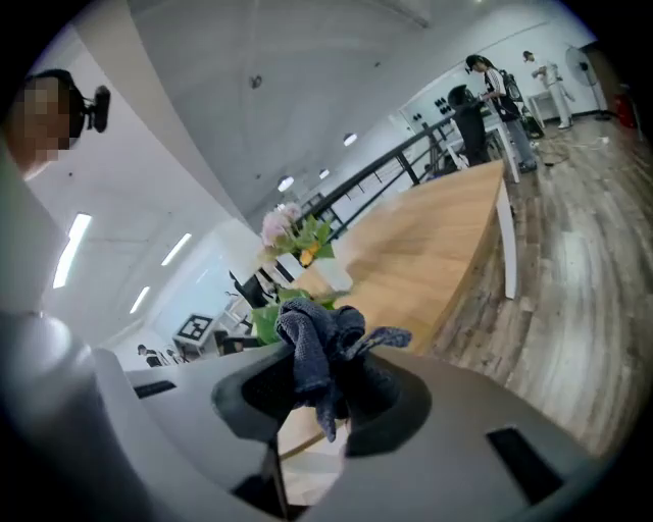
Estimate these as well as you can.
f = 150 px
the spot at (415, 202) depth beyond the spot at (265, 390) (mm): 510
real distance the spot at (415, 202) to the spot at (204, 280) (mm): 5661
the spot at (252, 166) depth value (mm): 3679
spatial distance the spot at (308, 354) to the spot at (265, 390) (mm): 40
camera-to-spot at (299, 310) distance (mm): 97
depth of the spot at (285, 231) (mm): 358
the spot at (285, 231) to the spot at (299, 310) straight line (mm): 294
